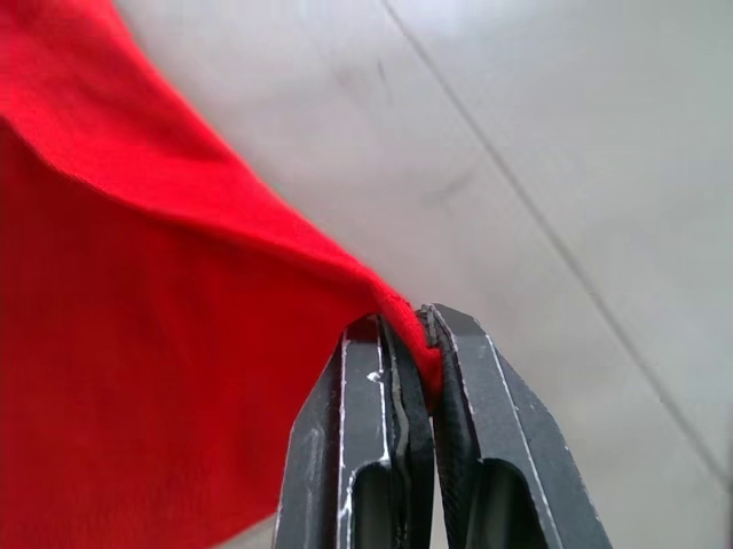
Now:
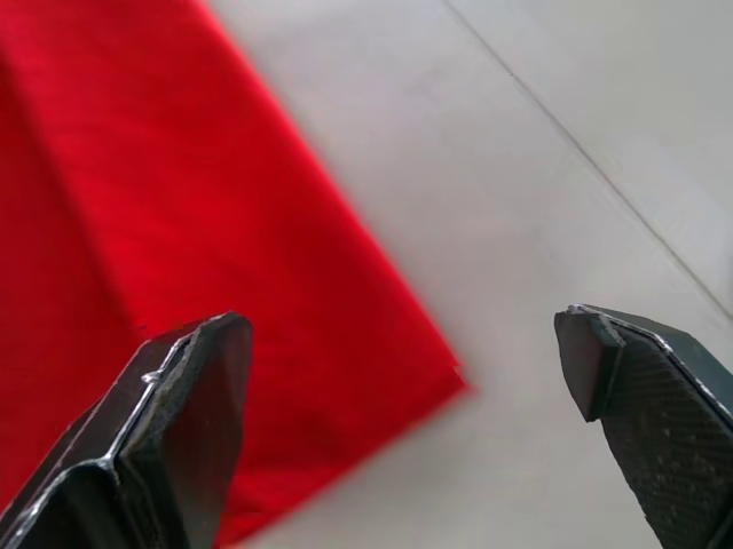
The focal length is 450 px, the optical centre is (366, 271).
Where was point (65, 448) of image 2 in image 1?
on the gripper
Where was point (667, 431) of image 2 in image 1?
on the gripper
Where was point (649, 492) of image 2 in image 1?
on the gripper
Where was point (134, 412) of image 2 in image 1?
on the gripper
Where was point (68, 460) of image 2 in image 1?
on the gripper
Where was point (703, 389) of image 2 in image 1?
on the gripper
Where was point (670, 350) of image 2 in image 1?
on the gripper
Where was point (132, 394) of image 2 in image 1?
on the gripper
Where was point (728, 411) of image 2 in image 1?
on the gripper
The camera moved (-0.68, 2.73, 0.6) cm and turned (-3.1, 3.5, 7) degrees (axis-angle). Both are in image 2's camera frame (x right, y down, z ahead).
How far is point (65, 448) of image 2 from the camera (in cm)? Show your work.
In image 1: it moves with the camera, so can't triangulate
Depth ≈ 5.6 cm
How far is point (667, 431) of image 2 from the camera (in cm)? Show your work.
In image 1: it moves with the camera, so can't triangulate
Depth ≈ 6.7 cm
